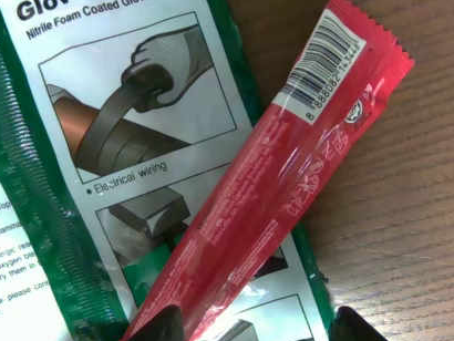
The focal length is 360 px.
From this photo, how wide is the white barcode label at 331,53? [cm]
1.3 cm

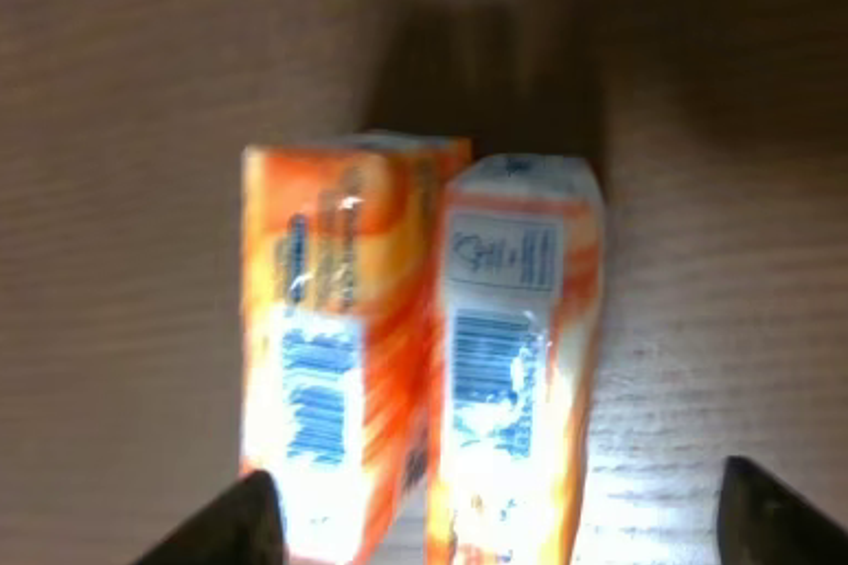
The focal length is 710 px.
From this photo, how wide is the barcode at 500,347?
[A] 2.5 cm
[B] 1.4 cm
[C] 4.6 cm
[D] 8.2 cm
B

